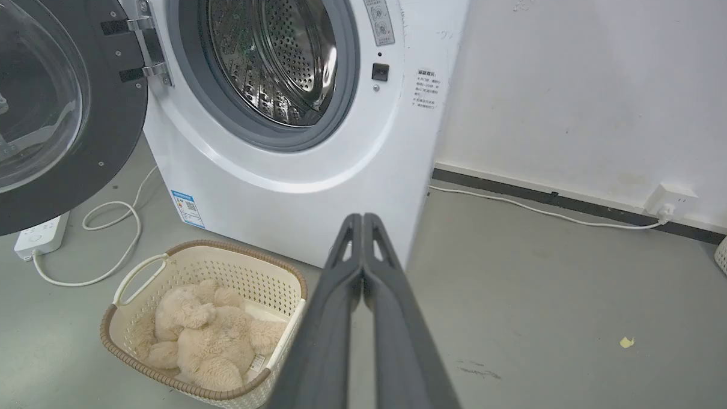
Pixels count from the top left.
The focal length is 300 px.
distance from camera to the white power strip at (x=39, y=235)?
Answer:
28.4 inches
How far apart, point to point, are pixel (x=194, y=78) and the white power strip at (x=39, y=235)?
Answer:
26.3 inches
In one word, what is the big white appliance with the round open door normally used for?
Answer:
Washing
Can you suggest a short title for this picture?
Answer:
Laundry day for a plush toy
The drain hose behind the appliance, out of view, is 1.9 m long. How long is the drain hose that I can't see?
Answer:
The drain hose is 1.9 m long.
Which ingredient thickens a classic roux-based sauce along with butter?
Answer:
Wheat flour
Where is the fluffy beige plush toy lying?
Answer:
The plush toy is lying in a cream basket with a brown rim.
